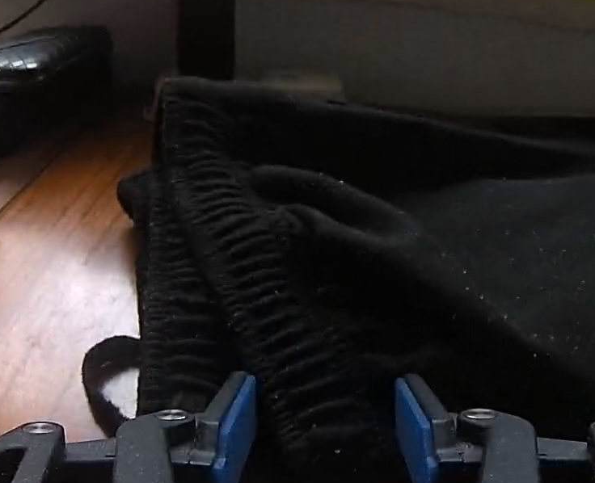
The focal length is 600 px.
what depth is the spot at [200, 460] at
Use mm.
94 millimeters

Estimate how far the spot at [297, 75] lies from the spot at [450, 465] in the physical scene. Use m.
0.357 meters

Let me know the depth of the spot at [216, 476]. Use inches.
3.7 inches

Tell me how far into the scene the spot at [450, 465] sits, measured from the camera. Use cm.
9.1 centimeters

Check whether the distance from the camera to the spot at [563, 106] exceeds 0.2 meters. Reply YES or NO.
YES

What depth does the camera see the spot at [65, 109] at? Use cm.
38.0 centimeters

